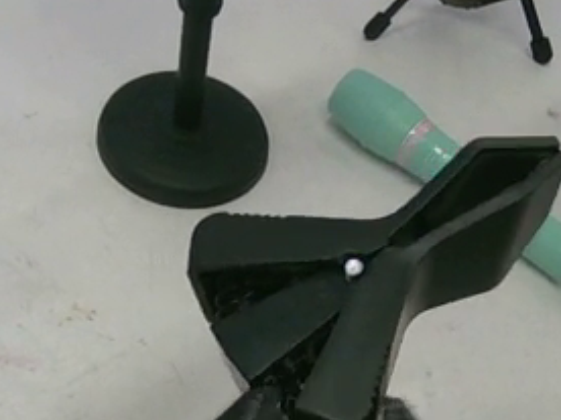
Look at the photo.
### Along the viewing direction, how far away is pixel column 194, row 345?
It's roughly 17.6 inches from the lens.

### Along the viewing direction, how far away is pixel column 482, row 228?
It's roughly 6.1 inches from the lens.

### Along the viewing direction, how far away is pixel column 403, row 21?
It's roughly 26.4 inches from the lens.

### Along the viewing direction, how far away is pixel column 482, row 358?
It's roughly 18.7 inches from the lens.

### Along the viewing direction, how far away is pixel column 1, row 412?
It's roughly 15.9 inches from the lens.

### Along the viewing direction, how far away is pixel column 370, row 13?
It's roughly 26.4 inches from the lens.

